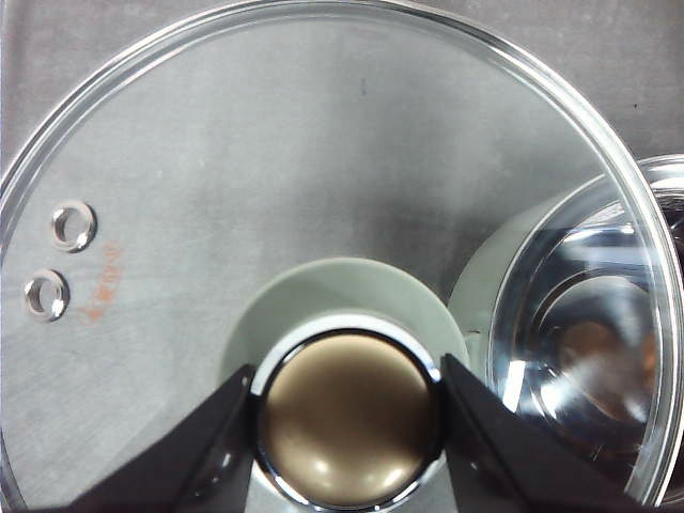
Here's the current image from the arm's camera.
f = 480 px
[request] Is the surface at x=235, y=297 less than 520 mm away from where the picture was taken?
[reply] yep
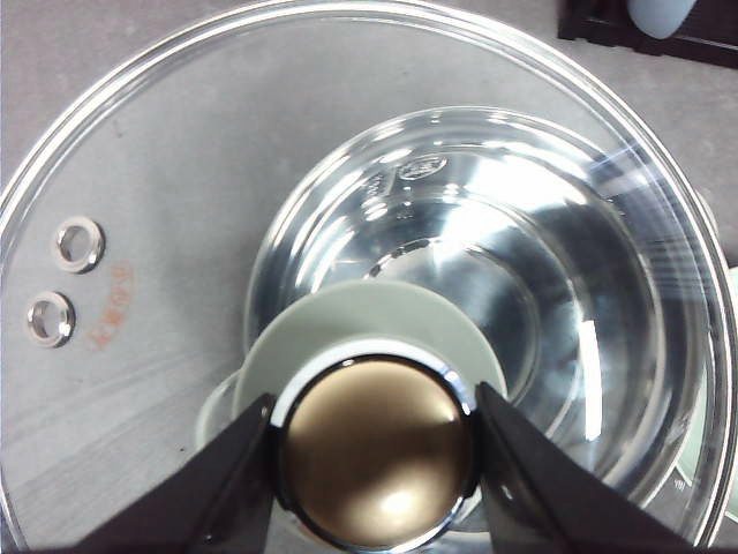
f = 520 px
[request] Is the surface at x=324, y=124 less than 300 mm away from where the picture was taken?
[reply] nope
